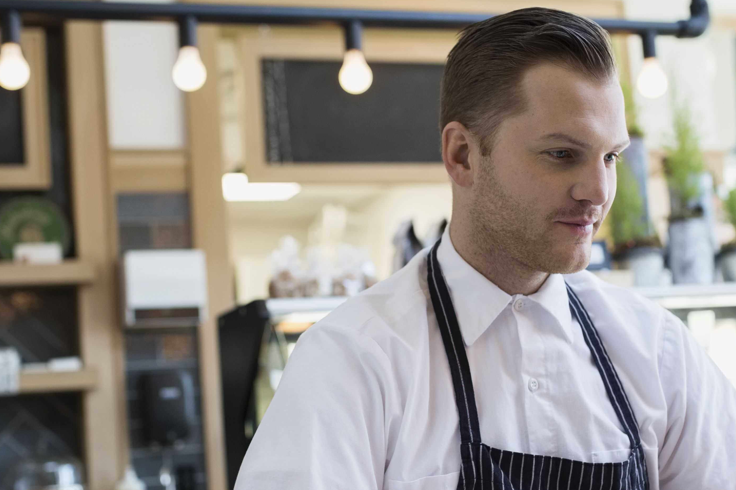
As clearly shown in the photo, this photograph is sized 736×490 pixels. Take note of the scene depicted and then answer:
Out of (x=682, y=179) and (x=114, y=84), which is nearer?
(x=682, y=179)

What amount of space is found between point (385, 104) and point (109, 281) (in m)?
1.47

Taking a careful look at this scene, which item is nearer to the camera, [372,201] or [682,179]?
[682,179]

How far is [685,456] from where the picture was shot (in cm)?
166

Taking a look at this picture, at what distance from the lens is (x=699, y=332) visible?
352 centimetres

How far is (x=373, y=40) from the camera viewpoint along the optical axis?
586 cm

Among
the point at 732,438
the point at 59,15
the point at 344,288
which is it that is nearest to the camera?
the point at 732,438

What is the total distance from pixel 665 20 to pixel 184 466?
8.38ft

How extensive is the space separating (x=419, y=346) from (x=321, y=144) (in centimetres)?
414

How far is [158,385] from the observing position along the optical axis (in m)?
5.14

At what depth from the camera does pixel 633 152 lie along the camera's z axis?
11.8 feet

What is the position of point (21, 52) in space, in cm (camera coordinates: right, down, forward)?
(-86, -48, 323)

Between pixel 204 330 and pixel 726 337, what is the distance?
248 centimetres

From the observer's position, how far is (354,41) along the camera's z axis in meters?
3.22

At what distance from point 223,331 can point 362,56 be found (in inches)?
34.4

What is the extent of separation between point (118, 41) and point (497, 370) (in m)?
4.10

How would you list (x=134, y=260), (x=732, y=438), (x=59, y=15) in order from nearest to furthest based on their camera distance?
(x=732, y=438), (x=59, y=15), (x=134, y=260)

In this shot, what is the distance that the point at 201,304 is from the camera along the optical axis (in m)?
5.14

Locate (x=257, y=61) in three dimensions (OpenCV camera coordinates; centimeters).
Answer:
(-47, -78, 558)

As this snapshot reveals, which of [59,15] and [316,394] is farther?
[59,15]

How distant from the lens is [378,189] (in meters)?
5.77

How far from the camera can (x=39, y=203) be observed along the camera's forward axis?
5.21 metres

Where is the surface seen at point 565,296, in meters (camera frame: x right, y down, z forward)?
(0.26, 0.07, 1.67)
